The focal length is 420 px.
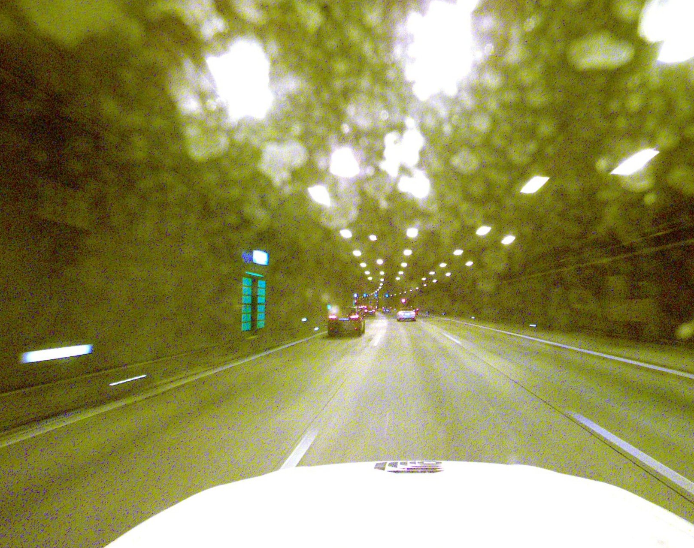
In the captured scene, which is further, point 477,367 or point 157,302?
point 157,302

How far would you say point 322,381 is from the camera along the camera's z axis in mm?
8534

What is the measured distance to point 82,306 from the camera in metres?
8.92

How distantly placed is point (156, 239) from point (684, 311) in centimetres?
1661

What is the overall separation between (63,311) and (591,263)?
20.6m

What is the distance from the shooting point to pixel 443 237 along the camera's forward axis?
21102 millimetres

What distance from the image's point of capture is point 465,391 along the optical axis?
7024 millimetres

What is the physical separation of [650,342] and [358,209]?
1172 centimetres

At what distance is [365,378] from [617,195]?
386 inches

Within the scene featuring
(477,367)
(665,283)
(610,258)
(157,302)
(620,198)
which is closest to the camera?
(477,367)

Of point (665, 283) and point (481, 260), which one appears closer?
point (665, 283)

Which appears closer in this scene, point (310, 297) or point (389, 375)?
point (389, 375)

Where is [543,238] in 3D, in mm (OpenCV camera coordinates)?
(9954, -1776, 20004)

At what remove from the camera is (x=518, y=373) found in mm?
8686

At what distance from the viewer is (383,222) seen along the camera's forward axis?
17921 millimetres

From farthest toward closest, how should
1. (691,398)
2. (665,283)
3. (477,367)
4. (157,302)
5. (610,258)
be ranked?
(610,258), (665,283), (157,302), (477,367), (691,398)

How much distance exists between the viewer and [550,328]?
22803mm

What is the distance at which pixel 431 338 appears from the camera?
19007 millimetres

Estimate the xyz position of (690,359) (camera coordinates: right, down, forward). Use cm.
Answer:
(914, 222, 981)

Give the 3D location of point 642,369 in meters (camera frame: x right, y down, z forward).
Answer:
(6.76, 2.14, 8.56)

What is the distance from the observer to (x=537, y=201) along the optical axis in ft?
43.5

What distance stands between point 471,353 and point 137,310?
9229 mm

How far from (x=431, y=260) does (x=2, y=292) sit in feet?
88.6
